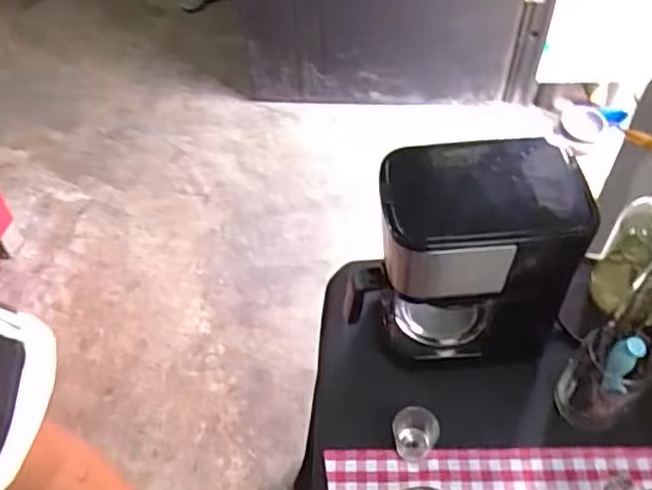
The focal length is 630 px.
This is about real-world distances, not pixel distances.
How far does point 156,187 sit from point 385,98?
750 millimetres

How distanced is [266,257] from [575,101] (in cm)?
125.8

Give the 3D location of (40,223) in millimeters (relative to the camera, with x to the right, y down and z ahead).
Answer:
(-762, -56, 1678)

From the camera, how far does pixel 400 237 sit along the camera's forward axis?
57.8 centimetres

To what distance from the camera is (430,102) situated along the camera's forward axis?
1994mm

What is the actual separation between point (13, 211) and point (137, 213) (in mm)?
320

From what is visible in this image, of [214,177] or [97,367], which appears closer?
[97,367]

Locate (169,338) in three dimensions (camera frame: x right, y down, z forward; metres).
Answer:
(-0.382, 0.227, 1.533)

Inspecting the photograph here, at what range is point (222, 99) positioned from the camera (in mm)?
1947

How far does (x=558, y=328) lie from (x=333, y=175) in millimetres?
1115

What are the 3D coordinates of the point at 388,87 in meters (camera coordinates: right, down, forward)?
(0.192, -0.483, 1.929)

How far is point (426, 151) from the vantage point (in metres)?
0.631

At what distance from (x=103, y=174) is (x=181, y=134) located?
0.253 meters

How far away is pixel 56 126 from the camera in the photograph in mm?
1871

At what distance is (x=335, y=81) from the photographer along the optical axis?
6.244 ft

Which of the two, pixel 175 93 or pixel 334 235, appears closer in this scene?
pixel 334 235

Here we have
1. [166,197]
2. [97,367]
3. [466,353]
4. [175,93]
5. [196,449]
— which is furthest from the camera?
[175,93]

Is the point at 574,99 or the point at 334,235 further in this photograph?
the point at 574,99

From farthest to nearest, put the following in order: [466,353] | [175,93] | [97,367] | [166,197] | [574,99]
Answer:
[574,99], [175,93], [166,197], [97,367], [466,353]

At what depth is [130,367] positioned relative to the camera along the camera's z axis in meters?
1.502

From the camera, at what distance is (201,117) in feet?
6.300

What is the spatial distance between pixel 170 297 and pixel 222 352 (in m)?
0.217

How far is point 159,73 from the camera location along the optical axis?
2.001 metres
